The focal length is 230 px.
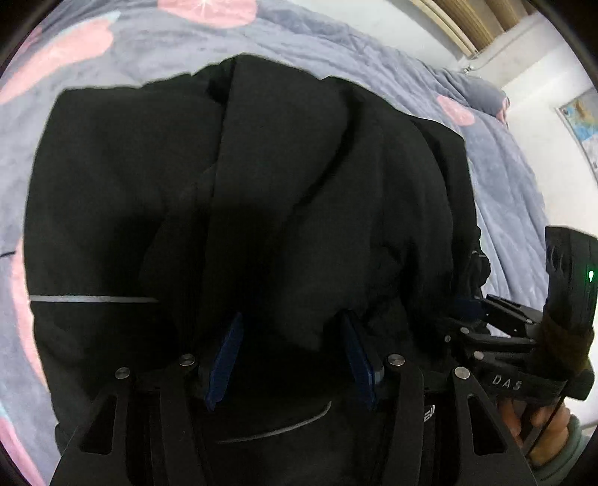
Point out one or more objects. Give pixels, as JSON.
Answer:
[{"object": "grey-lavender quilt", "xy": [157, 49]}]

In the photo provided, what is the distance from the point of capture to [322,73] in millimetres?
277

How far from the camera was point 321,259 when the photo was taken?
0.11m

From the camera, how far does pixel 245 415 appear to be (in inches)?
3.85

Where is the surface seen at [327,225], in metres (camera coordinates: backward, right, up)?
(-0.107, 0.015, 0.013)

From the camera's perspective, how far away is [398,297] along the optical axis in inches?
5.83

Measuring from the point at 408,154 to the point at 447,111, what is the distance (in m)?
0.56

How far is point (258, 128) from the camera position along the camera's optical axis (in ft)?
0.33

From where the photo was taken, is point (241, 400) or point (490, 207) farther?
point (490, 207)

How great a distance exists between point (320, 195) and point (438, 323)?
4.60 inches

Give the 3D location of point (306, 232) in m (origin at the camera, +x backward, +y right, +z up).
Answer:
(-0.104, 0.005, 0.010)

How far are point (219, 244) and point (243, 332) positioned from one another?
4.2 centimetres

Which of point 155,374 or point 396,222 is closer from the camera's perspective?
point 155,374

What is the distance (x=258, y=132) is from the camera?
0.10m

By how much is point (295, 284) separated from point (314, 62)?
37.3 cm

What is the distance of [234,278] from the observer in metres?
0.10

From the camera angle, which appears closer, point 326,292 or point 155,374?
point 155,374

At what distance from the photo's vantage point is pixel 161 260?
9.6cm
